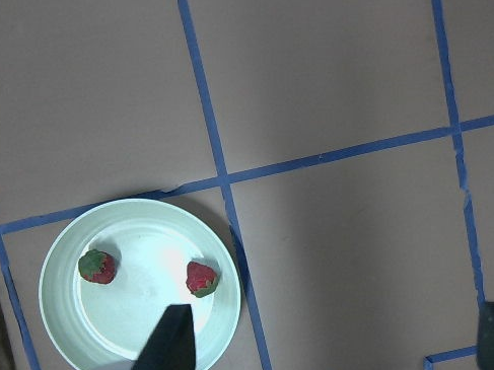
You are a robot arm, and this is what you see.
Prompt: How far should the end effector advance along its axis to be level with the plate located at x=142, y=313 in millimeters?
Response: Approx. 304 millimeters

Prompt: Side of the plate with respect to the end effector: left or right?
Response: Left

